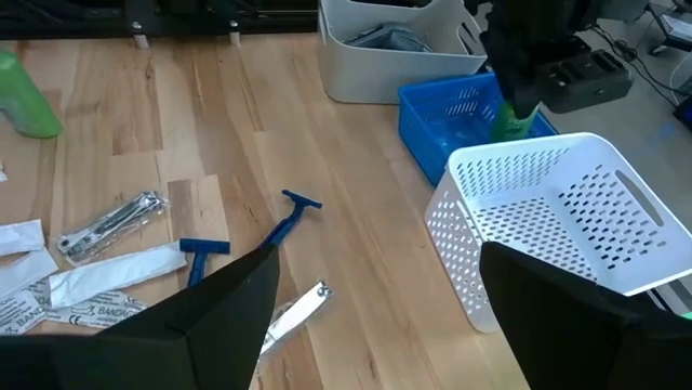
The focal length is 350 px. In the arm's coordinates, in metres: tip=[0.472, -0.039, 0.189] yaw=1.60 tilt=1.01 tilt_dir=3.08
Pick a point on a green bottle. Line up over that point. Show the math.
Green bottle: at (510, 128)
Where the gripper would land: (329, 373)
Gap right in the picture ≈ 0.165 m
Gap up in the picture ≈ 0.215 m
Picture right, in the arm's axes = (cos(yaw), sin(yaw)) = (cos(1.60), sin(1.60)) = (-0.029, 1.000)
Picture up, in the arm's axes = (-sin(yaw), cos(yaw)) = (-1.000, -0.029)
Move = gap right × picture right + gap up × picture up = 0.165 × (-0.029, 1.000) + 0.215 × (-1.000, -0.029) = (-0.220, 0.159) m
New position = tip + move = (0.472, -0.039) + (-0.220, 0.159) = (0.252, 0.120) m
Distance to move = √((-0.220)² + 0.159²) = 0.271 m
Already lined up (within 0.02 m)? 0.271 ≥ 0.02, so no
